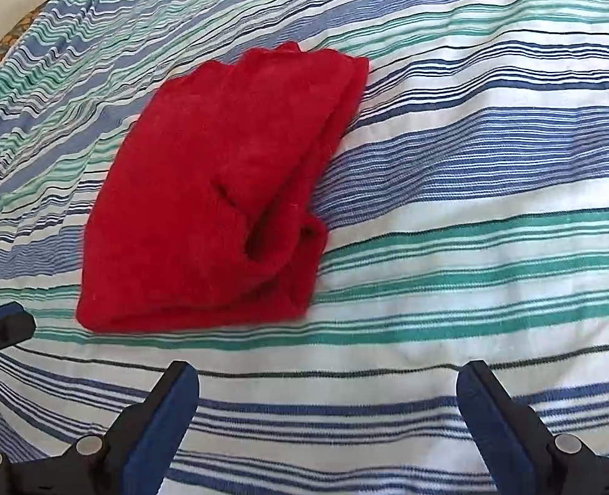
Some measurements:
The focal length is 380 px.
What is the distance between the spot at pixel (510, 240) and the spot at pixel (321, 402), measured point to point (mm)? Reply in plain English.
In the real scene, the spot at pixel (510, 240) and the spot at pixel (321, 402) are separated by 102 millimeters, point to point.
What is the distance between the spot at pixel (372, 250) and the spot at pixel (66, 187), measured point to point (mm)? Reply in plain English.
In the real scene, the spot at pixel (372, 250) and the spot at pixel (66, 187) are separated by 410 millimeters, point to point.
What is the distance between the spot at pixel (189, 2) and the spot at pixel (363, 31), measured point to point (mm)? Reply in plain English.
In the real scene, the spot at pixel (189, 2) and the spot at pixel (363, 31) are separated by 533 millimeters, point to point.
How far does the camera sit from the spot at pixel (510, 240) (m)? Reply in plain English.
The spot at pixel (510, 240) is at a depth of 0.142 meters.
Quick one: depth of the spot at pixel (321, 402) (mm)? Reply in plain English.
Along the camera's viewing axis, the spot at pixel (321, 402) is 142 millimeters out.
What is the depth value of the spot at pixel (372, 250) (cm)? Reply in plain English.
The z-distance from the camera to the spot at pixel (372, 250) is 16.7 centimeters.
